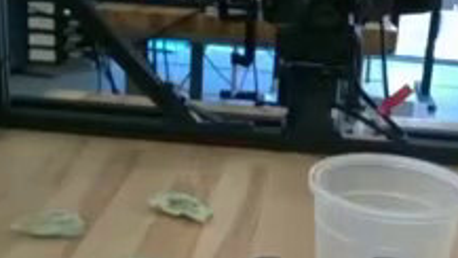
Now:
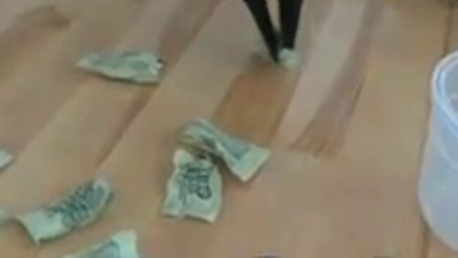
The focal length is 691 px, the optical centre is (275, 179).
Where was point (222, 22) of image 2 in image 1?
[132, 189]
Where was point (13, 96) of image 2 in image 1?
out of view
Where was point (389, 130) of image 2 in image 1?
[286, 245]
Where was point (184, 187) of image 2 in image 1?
out of view
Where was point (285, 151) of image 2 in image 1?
out of view
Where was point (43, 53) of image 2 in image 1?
out of view
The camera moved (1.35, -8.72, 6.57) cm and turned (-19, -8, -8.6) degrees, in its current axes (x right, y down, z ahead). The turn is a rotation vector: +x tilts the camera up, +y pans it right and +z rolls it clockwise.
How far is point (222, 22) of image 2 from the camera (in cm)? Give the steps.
Match in image 1: (132, 189)
Lens distortion: small
Corrected for the turn = (132, 189) rotated by (19, 8, 8.6) degrees = (244, -61)
Shift in y = -61 - 22 = -83 px
Pixels from centre = -61 - 179 = -240 px
Depth = (focal length * move down - pixels from centre * move ahead) / shift = (691 * (-8.72) - (-240) * 6.57) / (-83) = (-6025.52 - (-1576.8)) / (-83) = -4448.72 / (-83) = 53.6 cm
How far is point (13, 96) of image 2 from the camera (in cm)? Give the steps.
Match in image 1: out of view, so can't triangulate
Depth ≈ 43.2 cm
